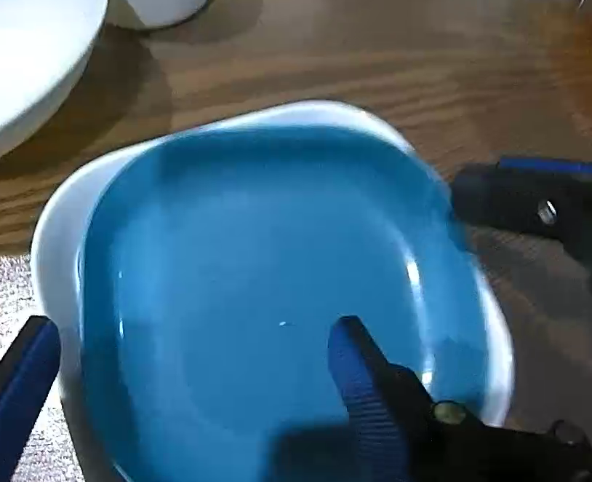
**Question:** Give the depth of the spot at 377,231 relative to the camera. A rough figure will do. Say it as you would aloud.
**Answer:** sixteen centimetres

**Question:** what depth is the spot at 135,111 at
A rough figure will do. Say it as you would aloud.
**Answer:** nineteen centimetres

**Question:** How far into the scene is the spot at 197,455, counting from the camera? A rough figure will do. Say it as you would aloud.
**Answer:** twelve centimetres

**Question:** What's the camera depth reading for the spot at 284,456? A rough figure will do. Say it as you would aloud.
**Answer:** thirteen centimetres

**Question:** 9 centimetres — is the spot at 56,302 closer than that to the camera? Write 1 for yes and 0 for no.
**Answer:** 0

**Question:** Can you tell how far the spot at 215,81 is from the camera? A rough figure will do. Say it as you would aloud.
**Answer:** twenty-one centimetres

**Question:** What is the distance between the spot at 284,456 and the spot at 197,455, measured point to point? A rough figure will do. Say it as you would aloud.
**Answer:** three centimetres

